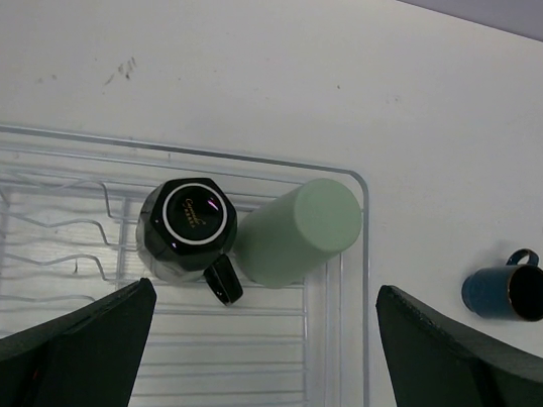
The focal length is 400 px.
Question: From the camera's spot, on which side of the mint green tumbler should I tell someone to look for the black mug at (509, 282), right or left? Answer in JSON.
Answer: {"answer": "right"}

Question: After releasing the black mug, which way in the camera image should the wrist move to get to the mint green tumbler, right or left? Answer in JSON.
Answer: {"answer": "left"}

